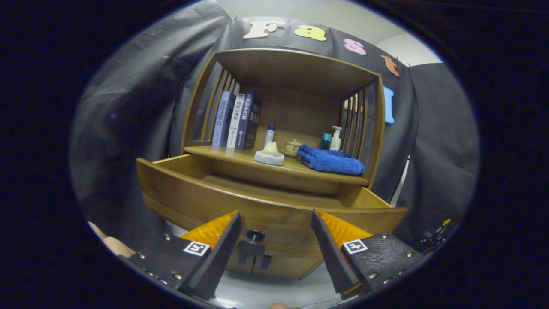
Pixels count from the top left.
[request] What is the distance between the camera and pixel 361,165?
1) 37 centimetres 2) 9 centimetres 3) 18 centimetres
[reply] 1) 37 centimetres
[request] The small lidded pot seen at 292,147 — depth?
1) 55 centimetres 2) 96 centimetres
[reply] 1) 55 centimetres
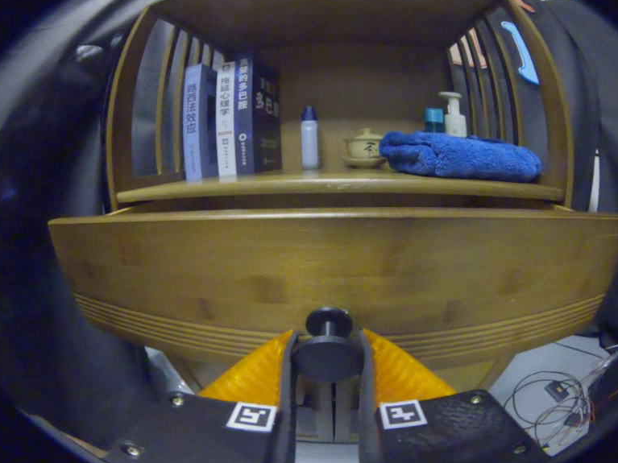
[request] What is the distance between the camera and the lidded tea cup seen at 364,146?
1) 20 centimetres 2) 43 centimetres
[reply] 2) 43 centimetres
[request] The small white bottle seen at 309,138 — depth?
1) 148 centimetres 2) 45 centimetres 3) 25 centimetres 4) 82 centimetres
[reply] 2) 45 centimetres
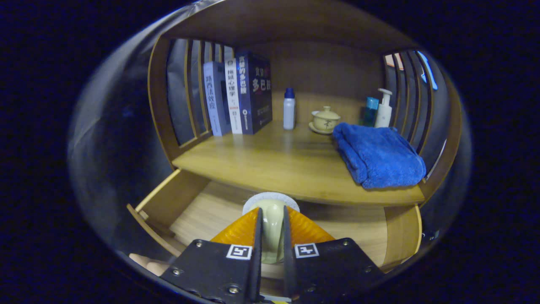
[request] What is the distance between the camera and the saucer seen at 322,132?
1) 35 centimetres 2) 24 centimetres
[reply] 1) 35 centimetres
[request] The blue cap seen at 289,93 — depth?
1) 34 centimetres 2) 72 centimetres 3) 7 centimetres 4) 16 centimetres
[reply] 1) 34 centimetres
